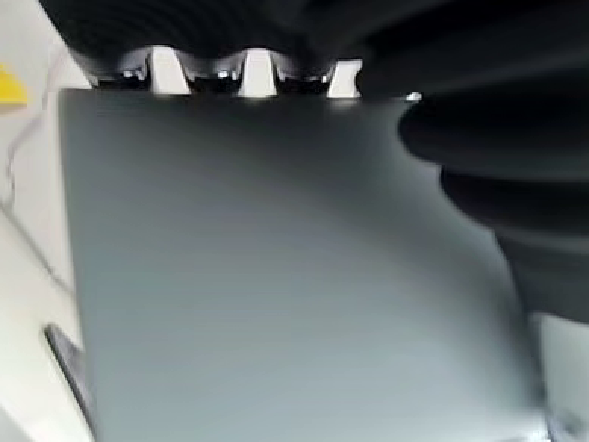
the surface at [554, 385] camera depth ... 8 cm
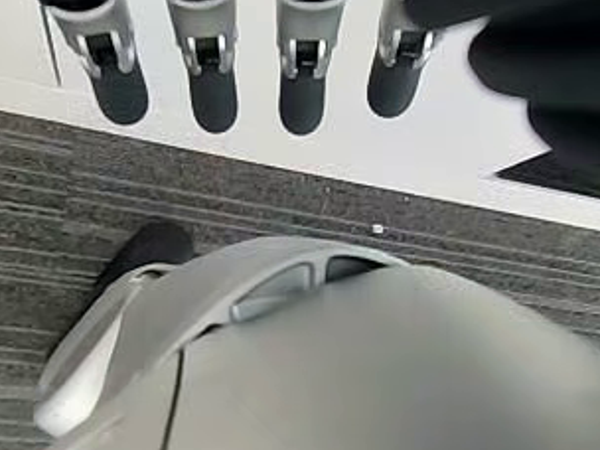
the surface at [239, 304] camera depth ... 13 cm
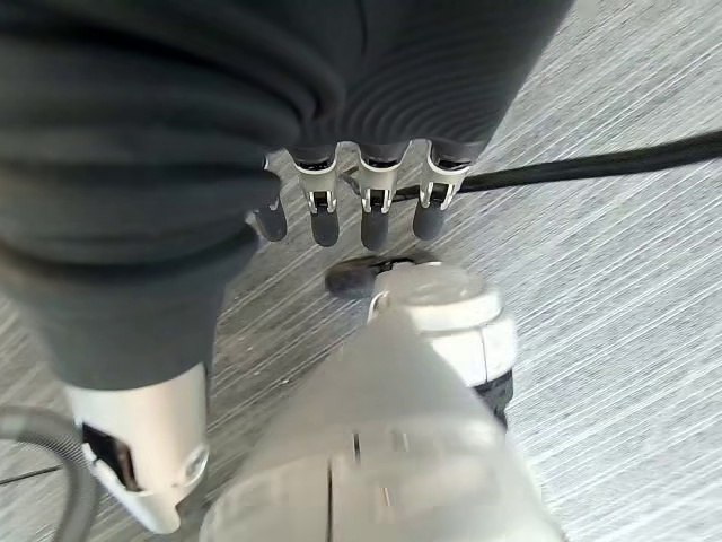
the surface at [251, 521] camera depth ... 12 cm
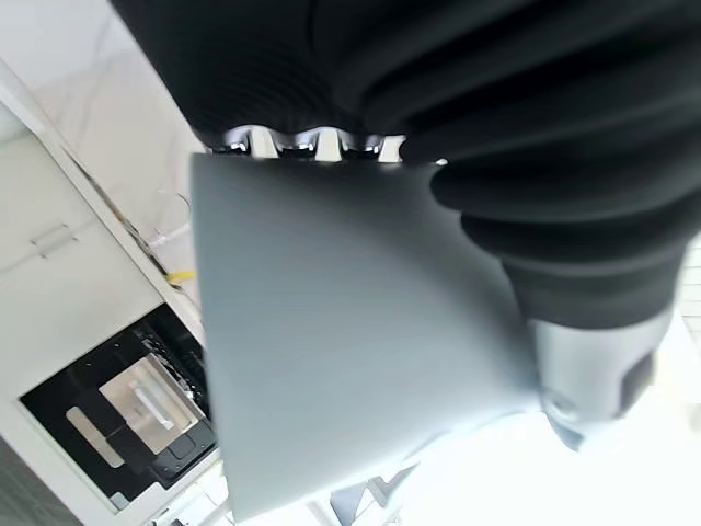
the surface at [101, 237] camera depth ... 142 cm
